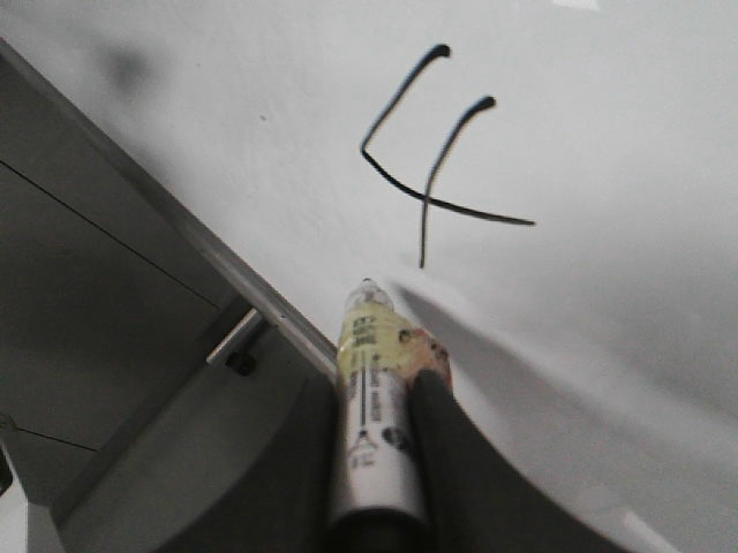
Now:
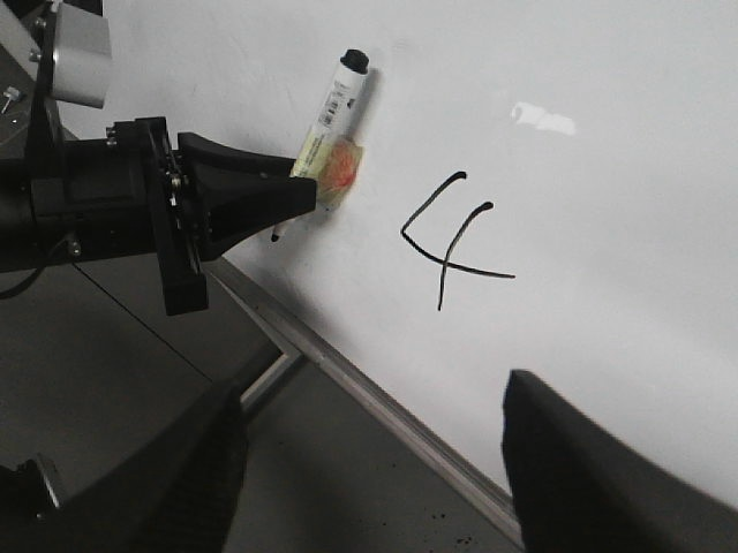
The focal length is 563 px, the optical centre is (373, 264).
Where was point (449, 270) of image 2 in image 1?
[433, 209]
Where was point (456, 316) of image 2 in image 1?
[446, 276]
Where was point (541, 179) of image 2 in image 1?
[584, 46]
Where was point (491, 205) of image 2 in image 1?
[493, 102]
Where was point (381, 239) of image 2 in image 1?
[334, 161]
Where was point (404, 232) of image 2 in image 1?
[365, 150]
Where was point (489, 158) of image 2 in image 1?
[489, 15]
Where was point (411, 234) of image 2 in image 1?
[374, 153]
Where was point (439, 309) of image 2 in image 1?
[422, 266]
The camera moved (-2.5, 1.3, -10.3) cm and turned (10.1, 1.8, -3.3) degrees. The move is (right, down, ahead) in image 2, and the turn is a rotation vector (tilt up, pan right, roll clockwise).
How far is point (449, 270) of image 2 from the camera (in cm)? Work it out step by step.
In image 1: (433, 209)
Lens distortion: small
Without the rotation = (433, 209) rotated by (-10.1, -1.8, 3.3) degrees = (415, 312)
Shift in y = 312 - 270 = 42 px
Pixels from centre = 312 - 264 = 48 px
Depth = (focal length * move down - pixels from centre * move ahead) / shift = (563 * 1.3 - 48 * (-10.3)) / 42 = (731.9 - (-494.4)) / 42 = 1226.3 / 42 = 29.2 cm
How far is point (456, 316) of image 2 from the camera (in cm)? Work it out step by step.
In image 1: (446, 276)
Lens distortion: small
Without the rotation = (446, 276) rotated by (-10.1, -1.8, 3.3) degrees = (426, 380)
Shift in y = 380 - 316 = 64 px
Pixels from centre = 380 - 264 = 116 px
Depth = (focal length * move down - pixels from centre * move ahead) / shift = (563 * 1.3 - 116 * (-10.3)) / 64 = (731.9 - (-1194.8)) / 64 = 1926.7 / 64 = 30.1 cm
